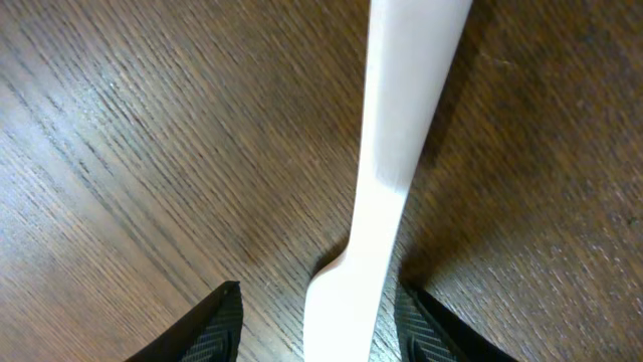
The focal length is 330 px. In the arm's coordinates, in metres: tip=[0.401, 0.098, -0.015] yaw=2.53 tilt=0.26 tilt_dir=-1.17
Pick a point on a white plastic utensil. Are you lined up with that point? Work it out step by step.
White plastic utensil: at (416, 26)
Where the gripper would land: (321, 293)
Gap right in the image: about 0.021 m
Gap up in the image: about 0.072 m
Image right, in the arm's axes = (cos(yaw), sin(yaw)) = (cos(2.53), sin(2.53)) = (-0.819, 0.574)
Image up, in the arm's axes = (-sin(yaw), cos(yaw)) = (-0.574, -0.819)
Move = gap right * image right + gap up * image up = 0.021 * (-0.819, 0.574) + 0.072 * (-0.574, -0.819) = (-0.059, -0.047) m
New position = tip + move = (0.401, 0.098) + (-0.059, -0.047) = (0.342, 0.051) m
Distance to move = sqrt((-0.059)^2 + (-0.047)^2) = 0.075 m
Lined up (within 0.02 m)? 0.075 >= 0.02, so no
